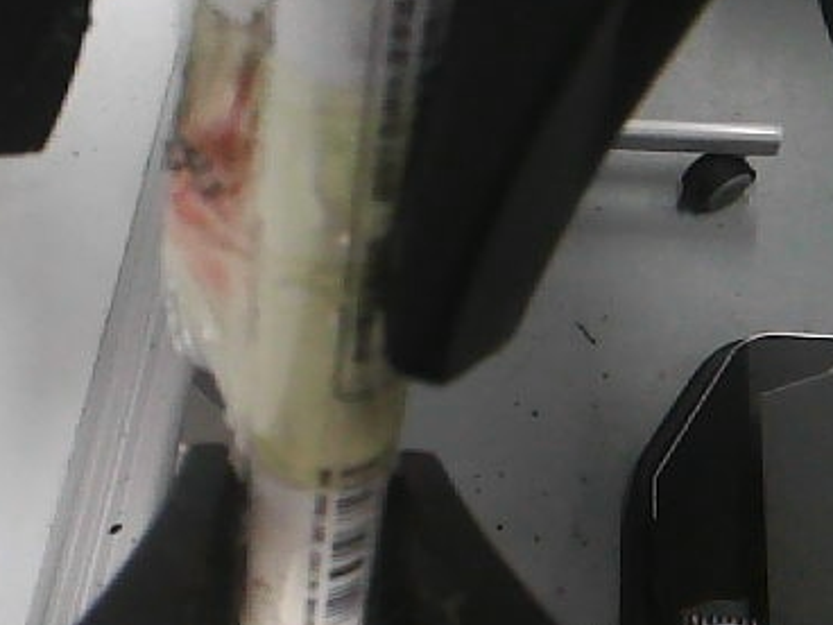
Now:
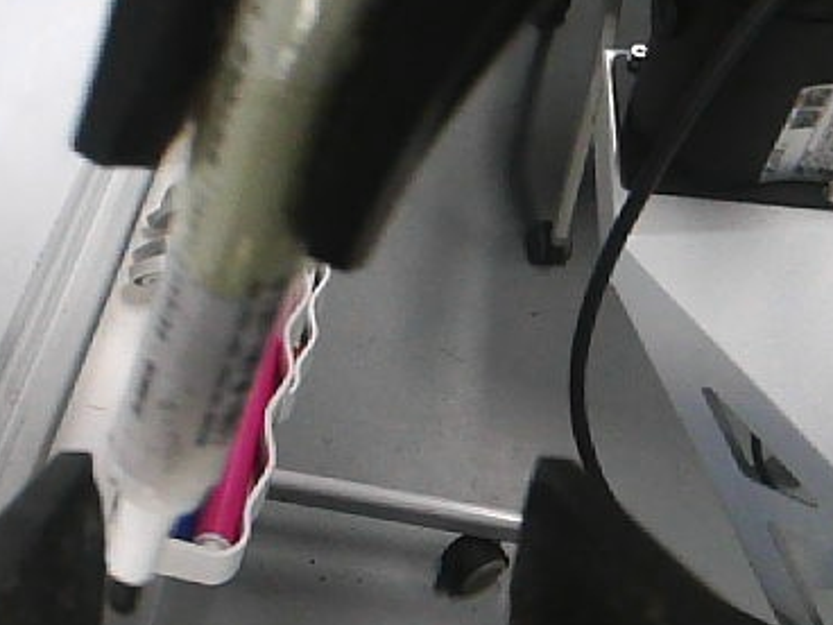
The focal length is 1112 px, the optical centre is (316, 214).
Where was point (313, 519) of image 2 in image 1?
hidden
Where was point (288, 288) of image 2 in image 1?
moved
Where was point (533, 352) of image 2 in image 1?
out of view
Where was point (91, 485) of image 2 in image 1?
on the gripper
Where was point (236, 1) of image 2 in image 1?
moved
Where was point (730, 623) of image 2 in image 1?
on the gripper
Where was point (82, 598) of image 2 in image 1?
on the gripper
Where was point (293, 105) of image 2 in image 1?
moved
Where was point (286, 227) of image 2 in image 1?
moved
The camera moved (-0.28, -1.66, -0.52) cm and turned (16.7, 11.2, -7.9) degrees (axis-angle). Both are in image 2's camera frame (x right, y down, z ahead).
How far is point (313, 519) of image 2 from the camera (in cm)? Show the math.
In image 1: hidden, so can't triangulate
Estimated depth ~ 119.0 cm
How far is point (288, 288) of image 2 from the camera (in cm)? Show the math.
In image 1: it moved, so can't triangulate
Estimated depth ~ 12.3 cm
